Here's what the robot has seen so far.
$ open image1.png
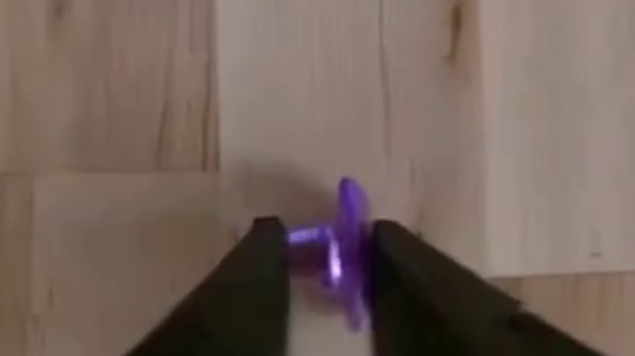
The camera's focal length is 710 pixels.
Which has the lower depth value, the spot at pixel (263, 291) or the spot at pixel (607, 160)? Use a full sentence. Comparing the spot at pixel (263, 291) with the spot at pixel (607, 160), the nearer to the camera is the spot at pixel (263, 291).
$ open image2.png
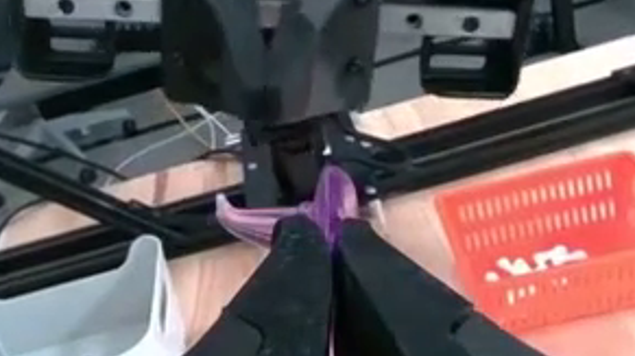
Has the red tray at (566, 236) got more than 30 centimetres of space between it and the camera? yep
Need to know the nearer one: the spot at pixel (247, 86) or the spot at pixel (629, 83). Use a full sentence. Comparing how far the spot at pixel (247, 86) and the spot at pixel (629, 83) are from the camera, the nearer is the spot at pixel (247, 86).
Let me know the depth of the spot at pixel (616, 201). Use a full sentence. The estimated depth of the spot at pixel (616, 201) from the camera is 55.7 centimetres.
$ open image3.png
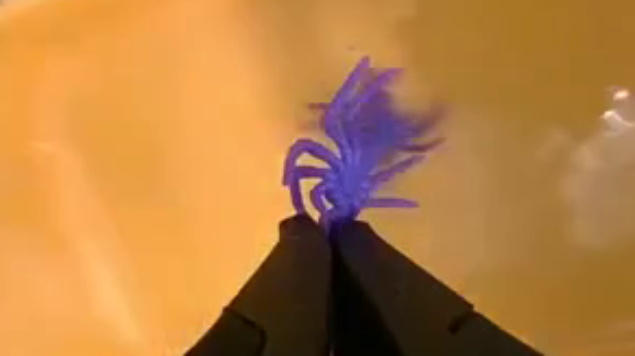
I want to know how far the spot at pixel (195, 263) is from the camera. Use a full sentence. From the viewpoint of this photo, the spot at pixel (195, 263) is 20.3 centimetres away.
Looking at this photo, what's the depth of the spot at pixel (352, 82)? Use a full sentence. Looking through the camera, the spot at pixel (352, 82) is about 17.4 centimetres away.
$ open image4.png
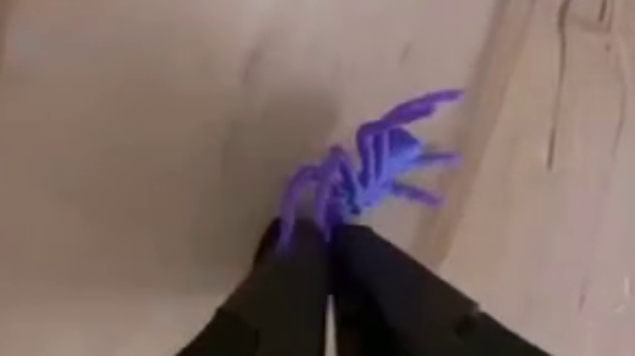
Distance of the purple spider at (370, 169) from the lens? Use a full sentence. Along the camera's viewing axis, the purple spider at (370, 169) is 10.1 centimetres out.
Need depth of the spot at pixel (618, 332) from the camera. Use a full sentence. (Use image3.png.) The spot at pixel (618, 332) sits 18.0 centimetres from the camera.
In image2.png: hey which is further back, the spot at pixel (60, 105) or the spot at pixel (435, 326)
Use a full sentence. As for the spot at pixel (60, 105) and the spot at pixel (435, 326), the farther away is the spot at pixel (60, 105).
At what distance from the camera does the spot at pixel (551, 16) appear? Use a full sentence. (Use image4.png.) The camera depth at the spot at pixel (551, 16) is 10.4 centimetres.
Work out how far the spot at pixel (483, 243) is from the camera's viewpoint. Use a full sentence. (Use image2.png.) The range from the camera to the spot at pixel (483, 243) is 56.3 centimetres.
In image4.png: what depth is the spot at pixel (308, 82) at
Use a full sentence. The spot at pixel (308, 82) sits 10.0 centimetres from the camera.
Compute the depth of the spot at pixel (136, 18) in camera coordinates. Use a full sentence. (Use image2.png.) Relative to the camera, the spot at pixel (136, 18) sits at a depth of 24.3 centimetres.
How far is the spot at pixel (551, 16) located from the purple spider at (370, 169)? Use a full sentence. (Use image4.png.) In the real scene, the spot at pixel (551, 16) and the purple spider at (370, 169) are separated by 3.5 centimetres, point to point.
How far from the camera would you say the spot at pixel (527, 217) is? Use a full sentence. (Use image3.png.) From where the picture was taken, the spot at pixel (527, 217) is about 17.6 centimetres away.
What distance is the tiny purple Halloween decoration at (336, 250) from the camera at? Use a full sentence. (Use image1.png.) The tiny purple Halloween decoration at (336, 250) sits 11.2 centimetres from the camera.
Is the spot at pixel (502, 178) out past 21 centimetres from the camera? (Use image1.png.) nope
